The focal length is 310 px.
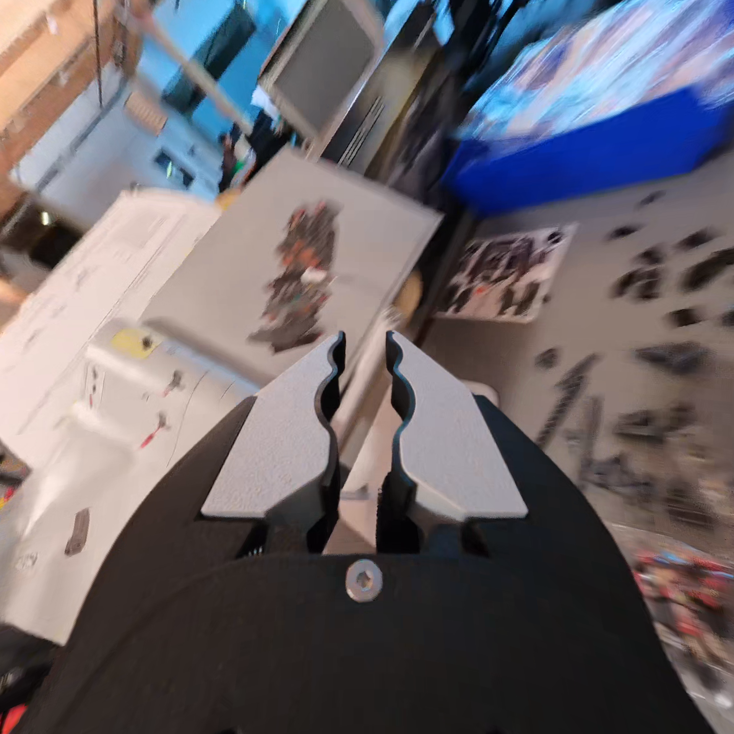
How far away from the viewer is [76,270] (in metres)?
0.346

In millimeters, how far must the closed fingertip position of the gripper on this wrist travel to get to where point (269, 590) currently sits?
116

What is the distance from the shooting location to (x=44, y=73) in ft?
14.178

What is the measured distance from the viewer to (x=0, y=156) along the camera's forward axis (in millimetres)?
4627

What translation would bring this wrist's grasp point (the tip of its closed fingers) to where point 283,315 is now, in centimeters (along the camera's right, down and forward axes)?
(-7.6, -3.2, 12.8)

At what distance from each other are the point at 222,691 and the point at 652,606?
30.3cm

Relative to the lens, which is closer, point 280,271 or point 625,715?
point 625,715

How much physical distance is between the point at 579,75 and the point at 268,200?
42.0cm

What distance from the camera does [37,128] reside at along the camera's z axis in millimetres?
4928

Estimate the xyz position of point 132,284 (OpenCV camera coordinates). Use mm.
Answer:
(-229, -80, 301)

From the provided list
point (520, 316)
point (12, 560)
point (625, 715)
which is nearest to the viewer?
point (625, 715)

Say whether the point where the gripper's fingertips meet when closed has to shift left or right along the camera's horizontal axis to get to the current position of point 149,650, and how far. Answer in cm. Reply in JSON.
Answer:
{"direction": "left", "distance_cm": 3.0}

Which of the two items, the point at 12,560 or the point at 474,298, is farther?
the point at 474,298

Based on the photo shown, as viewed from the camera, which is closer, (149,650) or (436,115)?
(149,650)

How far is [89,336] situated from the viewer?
288 mm

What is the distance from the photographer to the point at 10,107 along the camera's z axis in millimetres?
4235

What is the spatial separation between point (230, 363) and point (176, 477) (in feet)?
0.693

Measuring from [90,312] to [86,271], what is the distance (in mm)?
71

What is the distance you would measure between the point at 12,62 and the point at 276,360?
23.935 ft

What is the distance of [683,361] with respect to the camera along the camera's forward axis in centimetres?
26.8

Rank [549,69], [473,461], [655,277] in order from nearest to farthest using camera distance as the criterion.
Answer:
[473,461]
[655,277]
[549,69]

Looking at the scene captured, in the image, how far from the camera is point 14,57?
4074 mm

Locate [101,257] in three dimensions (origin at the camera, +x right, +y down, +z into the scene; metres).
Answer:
(-0.291, -0.120, 0.338)

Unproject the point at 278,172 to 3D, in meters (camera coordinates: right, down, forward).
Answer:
(-0.094, -0.207, 0.328)

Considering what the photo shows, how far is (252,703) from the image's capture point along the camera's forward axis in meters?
0.038

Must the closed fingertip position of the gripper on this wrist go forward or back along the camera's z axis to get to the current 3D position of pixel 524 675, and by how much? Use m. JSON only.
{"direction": "back", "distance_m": 0.112}

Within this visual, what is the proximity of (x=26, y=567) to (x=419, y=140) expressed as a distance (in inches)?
25.58
